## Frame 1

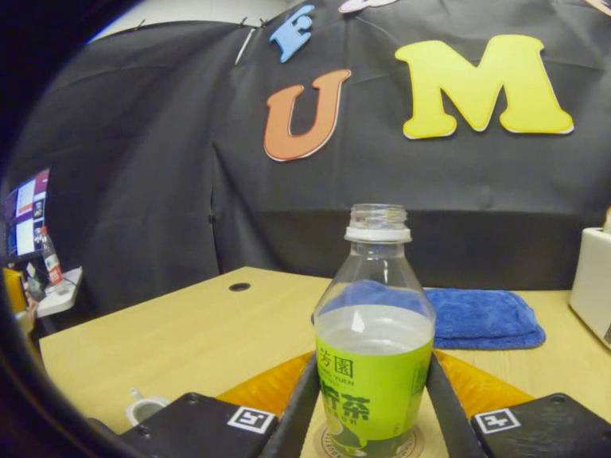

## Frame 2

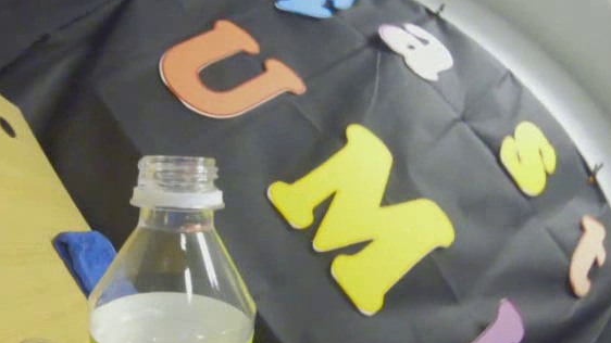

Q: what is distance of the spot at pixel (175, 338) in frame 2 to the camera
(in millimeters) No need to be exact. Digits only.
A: 90
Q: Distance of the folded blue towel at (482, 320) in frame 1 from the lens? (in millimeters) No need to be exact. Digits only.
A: 268
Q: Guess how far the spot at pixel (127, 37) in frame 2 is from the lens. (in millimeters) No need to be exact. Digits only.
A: 852
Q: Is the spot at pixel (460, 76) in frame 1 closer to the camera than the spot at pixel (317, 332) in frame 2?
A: yes
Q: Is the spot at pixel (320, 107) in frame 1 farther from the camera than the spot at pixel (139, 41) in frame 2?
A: no
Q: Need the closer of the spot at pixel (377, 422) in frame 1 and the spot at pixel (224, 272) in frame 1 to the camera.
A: spot at pixel (377, 422) in frame 1
